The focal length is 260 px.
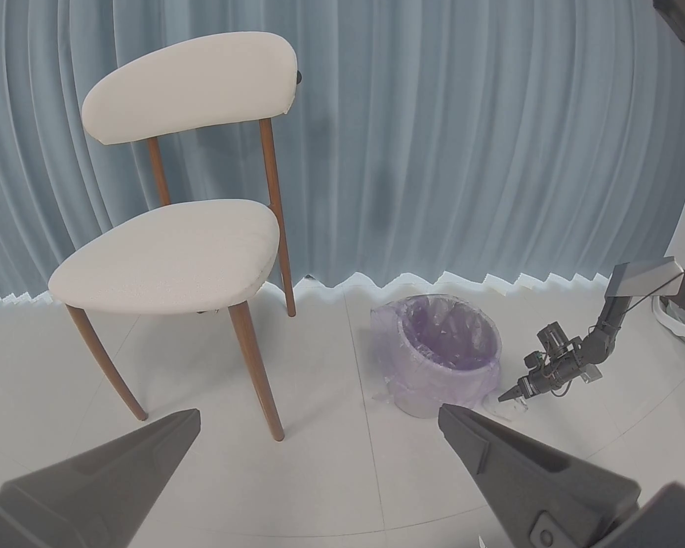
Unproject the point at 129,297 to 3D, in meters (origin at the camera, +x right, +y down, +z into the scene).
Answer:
(-0.268, 0.027, 0.255)

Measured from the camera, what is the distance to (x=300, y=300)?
0.95 metres

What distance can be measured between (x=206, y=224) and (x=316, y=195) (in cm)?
43.8

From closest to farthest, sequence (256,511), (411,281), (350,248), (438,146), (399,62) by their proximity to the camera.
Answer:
(256,511) → (399,62) → (438,146) → (350,248) → (411,281)

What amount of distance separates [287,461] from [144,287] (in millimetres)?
480

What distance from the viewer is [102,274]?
0.29 m

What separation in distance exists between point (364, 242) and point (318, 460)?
2.352 ft

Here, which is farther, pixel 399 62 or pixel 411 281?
pixel 411 281

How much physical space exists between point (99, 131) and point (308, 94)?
52.8cm

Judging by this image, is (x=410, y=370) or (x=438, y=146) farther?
(x=438, y=146)

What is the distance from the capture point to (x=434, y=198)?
849 mm

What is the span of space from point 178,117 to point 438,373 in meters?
0.73

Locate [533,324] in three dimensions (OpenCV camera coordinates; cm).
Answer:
(76.5, 18.9, 88.7)

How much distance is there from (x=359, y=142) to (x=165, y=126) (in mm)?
520

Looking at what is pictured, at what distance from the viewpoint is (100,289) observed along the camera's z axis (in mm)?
259

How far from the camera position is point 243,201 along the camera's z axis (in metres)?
0.53

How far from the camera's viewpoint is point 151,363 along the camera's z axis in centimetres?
64.2

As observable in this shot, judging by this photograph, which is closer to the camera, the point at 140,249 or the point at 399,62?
the point at 140,249

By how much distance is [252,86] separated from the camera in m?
0.39

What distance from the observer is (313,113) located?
2.100 feet

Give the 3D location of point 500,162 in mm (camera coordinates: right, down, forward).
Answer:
(546, -382, 773)

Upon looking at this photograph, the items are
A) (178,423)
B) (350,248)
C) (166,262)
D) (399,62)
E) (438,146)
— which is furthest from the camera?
(350,248)

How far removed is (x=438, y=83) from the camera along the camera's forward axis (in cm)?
64.6
